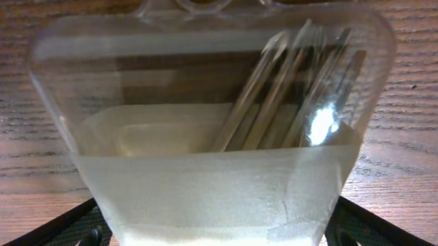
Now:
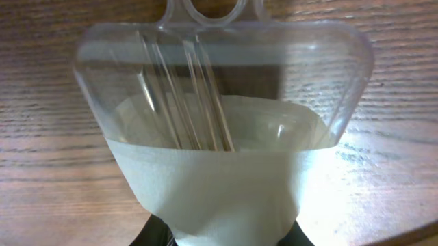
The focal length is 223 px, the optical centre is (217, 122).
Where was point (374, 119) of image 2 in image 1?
[400, 129]
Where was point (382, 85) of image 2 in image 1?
[414, 87]
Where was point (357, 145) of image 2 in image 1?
[375, 159]
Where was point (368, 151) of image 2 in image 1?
[387, 165]
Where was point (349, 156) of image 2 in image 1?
[364, 170]
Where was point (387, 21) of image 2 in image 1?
[434, 4]
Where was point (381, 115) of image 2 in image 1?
[408, 124]
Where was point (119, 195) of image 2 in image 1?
hidden
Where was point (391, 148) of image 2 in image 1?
[414, 162]
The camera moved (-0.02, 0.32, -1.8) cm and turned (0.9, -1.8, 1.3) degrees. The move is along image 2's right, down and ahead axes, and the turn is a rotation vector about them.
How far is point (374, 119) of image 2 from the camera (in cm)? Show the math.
Same point in image 1: (400, 129)
Lens distortion: small
Without the rotation = (400, 129) rotated by (-0.9, 1.8, -1.3) degrees = (412, 128)
Shift in x = 412 − 374 = 38 px
Pixels from centre = 412 − 217 = 195 px
Depth = (focal length × move right − pixels from centre × move ahead) ÷ shift = (223 × (-0.02) − 195 × (-1.8)) ÷ 38 = (-4.46 − (-351)) ÷ 38 = 346.54 ÷ 38 = 9.1 cm
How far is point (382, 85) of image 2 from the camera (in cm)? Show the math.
Same point in image 1: (414, 87)
Lens distortion: small
Without the rotation = (414, 87) rotated by (-0.9, 1.8, -1.3) degrees = (425, 85)
Shift in x = 425 − 382 = 43 px
Pixels from centre = 425 − 217 = 208 px
Depth = (focal length × move right − pixels from centre × move ahead) ÷ shift = (223 × (-0.02) − 208 × (-1.8)) ÷ 43 = (-4.46 − (-374.4)) ÷ 43 = 369.94 ÷ 43 = 8.6 cm
